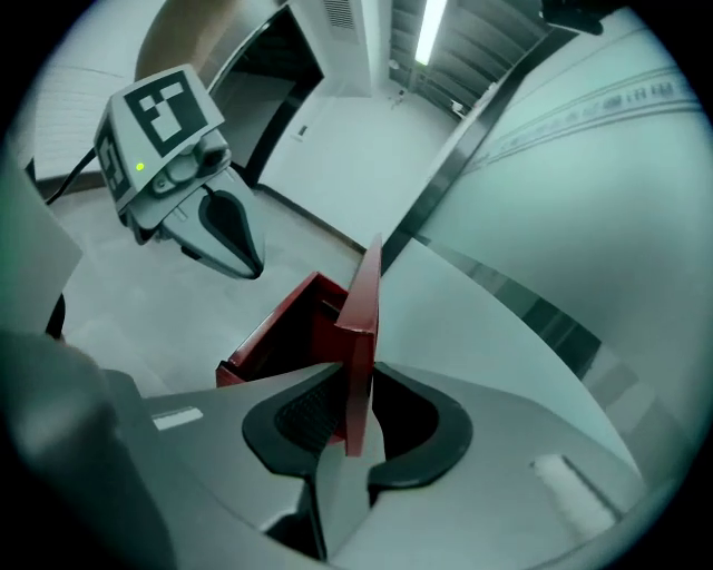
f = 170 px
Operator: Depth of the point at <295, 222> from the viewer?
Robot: 270 cm.
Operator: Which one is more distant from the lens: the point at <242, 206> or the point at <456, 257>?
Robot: The point at <456, 257>.
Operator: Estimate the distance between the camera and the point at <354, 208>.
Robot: 311 cm.
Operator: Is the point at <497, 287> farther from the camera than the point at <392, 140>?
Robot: Nope.
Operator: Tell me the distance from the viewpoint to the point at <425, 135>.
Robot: 245 cm.
